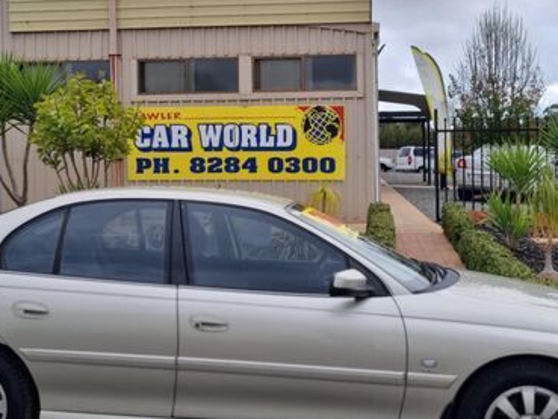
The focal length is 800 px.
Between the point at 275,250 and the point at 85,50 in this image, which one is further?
the point at 85,50

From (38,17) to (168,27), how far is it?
2.22 meters

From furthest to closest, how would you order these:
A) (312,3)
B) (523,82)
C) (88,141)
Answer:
(523,82) → (312,3) → (88,141)

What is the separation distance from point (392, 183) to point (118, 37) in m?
20.1

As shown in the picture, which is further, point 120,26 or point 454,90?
point 454,90

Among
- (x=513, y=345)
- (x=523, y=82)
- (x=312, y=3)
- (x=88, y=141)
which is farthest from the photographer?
(x=523, y=82)

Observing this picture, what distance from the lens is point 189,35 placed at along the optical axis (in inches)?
510

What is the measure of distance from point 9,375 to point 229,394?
1141mm

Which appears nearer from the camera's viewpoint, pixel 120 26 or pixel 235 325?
pixel 235 325

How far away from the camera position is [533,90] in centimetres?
3518

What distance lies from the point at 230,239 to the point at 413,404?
123cm

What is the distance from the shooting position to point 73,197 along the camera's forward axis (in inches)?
175

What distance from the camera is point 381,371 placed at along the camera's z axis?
3.97 metres

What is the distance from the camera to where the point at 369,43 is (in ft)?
41.4

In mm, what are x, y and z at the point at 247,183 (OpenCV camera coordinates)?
(-514, -417, 12870)

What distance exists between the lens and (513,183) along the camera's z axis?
964 cm

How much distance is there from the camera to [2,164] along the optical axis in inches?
527

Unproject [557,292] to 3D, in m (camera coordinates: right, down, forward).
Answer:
(1.61, 0.48, 4.73)

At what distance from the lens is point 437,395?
398cm

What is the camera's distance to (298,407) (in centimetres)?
404

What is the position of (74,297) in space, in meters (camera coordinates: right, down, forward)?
(-1.06, 0.45, 4.12)

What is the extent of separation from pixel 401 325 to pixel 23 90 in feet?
23.0

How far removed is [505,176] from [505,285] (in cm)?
521
